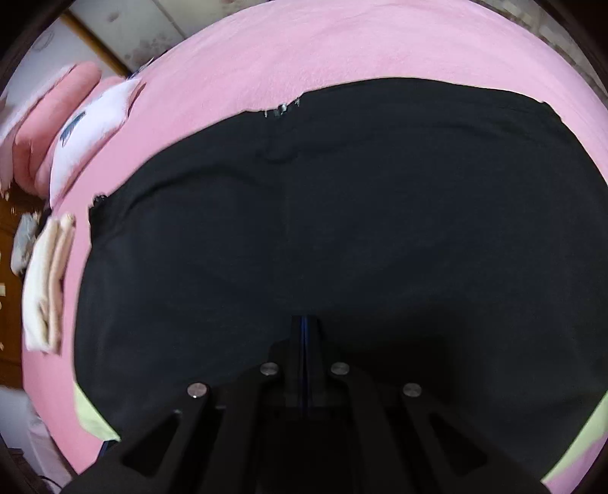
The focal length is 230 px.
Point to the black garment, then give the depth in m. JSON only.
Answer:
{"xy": [341, 212], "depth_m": 0.136}

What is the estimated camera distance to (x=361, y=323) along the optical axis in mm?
120

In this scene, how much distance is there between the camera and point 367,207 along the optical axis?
13.2 cm

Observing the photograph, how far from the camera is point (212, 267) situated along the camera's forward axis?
0.158m

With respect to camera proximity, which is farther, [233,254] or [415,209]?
[233,254]

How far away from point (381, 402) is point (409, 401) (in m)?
0.010

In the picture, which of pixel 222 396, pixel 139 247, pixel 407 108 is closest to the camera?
pixel 222 396

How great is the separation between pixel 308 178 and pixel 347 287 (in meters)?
0.077

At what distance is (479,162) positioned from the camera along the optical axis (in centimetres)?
11.5

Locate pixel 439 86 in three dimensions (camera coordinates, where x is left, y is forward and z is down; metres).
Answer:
(-0.120, 0.136, -0.155)

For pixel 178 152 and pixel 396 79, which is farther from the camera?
pixel 178 152

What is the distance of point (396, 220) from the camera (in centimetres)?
12.6

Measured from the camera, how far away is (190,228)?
0.172 metres

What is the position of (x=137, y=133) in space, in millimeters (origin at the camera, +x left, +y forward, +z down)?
(311, 300, -236)

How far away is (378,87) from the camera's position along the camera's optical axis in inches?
5.99

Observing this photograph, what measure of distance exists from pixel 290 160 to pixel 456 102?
5.98 inches

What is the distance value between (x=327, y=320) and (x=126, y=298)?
0.643 ft

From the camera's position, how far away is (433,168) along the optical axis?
12.5 cm
